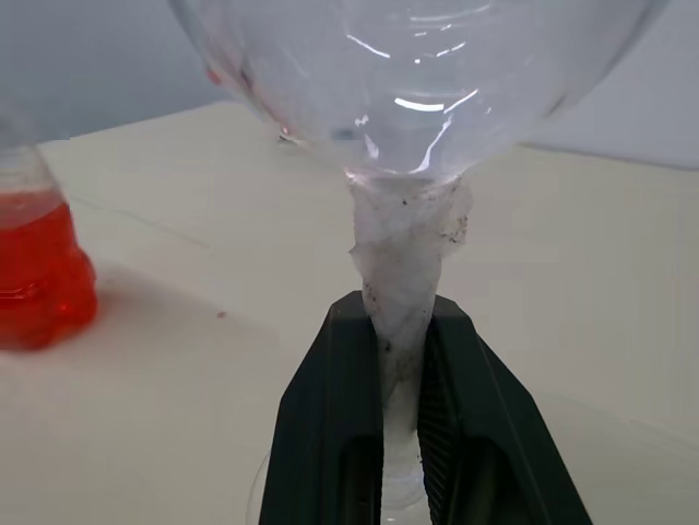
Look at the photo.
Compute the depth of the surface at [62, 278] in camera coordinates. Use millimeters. 221 mm
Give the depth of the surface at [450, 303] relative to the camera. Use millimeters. 84 mm
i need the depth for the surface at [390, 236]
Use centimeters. 7 cm
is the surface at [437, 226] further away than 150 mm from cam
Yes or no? no
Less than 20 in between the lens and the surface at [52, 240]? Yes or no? yes
